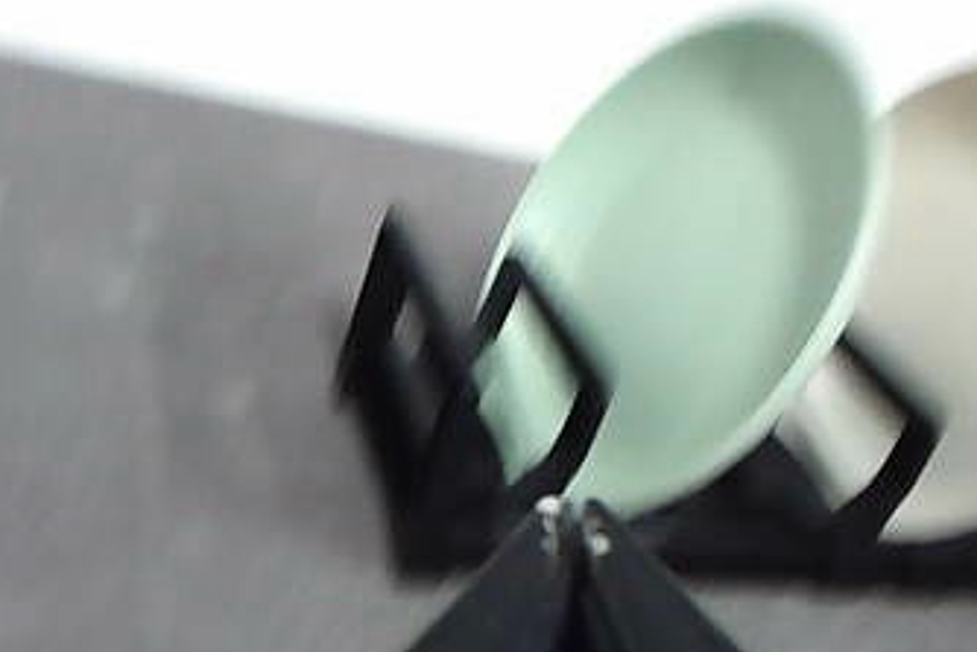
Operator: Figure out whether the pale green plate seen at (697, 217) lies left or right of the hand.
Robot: That's right.
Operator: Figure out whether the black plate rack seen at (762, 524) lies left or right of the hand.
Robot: That's right.
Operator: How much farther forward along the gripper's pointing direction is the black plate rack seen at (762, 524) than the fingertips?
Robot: About 35.2 centimetres along the axis.
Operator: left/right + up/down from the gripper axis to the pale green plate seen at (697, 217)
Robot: Shift 4.9 centimetres to the right and 8.5 centimetres down.
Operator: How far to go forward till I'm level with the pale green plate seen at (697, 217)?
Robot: About 37.1 centimetres, forward only.
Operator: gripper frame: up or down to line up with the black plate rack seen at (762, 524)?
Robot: It's down.
